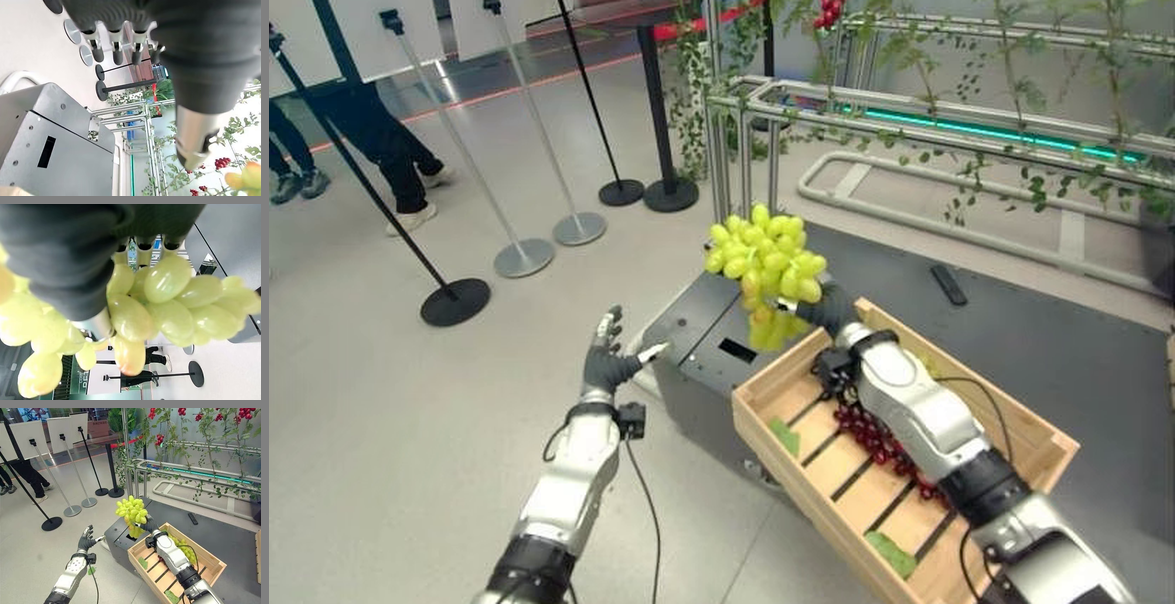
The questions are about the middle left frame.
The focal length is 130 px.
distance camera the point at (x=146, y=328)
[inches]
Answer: around 3.3 inches
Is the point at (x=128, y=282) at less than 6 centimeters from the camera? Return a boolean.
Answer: false
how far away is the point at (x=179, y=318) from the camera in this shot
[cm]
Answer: around 8.6 centimeters
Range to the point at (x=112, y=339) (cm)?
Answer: around 9.2 centimeters
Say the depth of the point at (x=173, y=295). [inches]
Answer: around 3.4 inches
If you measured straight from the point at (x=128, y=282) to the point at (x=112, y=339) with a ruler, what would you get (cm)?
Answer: around 4.3 centimeters
